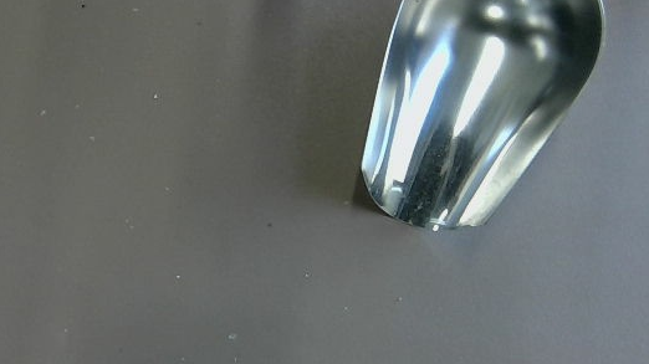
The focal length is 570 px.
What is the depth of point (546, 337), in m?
0.296
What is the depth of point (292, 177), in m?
0.314
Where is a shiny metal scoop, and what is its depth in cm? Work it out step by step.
Location: (495, 41)
Edges: (402, 5), (564, 111)
Size in pixels = sqrt((564 - 402)^2 + (111 - 5)^2) = 194 px
True size: about 9.5 cm
Distance = focal length * true size / size in pixels = 570 * 9.5 / 194 = 27.9 cm
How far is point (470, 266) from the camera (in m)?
0.302
